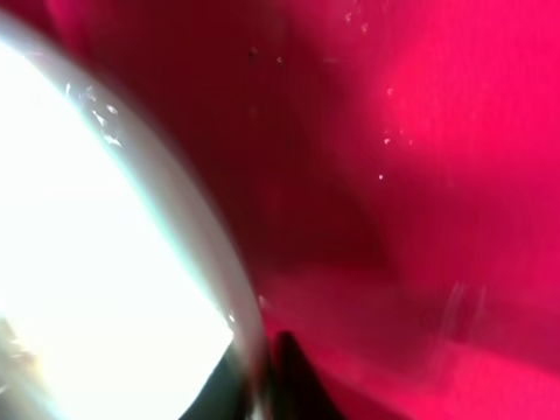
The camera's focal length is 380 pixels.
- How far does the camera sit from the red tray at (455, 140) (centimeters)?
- ~6.6 cm
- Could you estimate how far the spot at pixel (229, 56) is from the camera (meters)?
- ~0.084 m
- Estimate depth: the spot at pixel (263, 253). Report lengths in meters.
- ~0.112 m
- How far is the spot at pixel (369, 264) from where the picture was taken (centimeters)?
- ~9.1 cm
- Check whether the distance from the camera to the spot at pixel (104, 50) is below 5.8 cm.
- No
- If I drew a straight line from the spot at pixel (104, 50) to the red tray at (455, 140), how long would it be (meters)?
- ~0.097 m
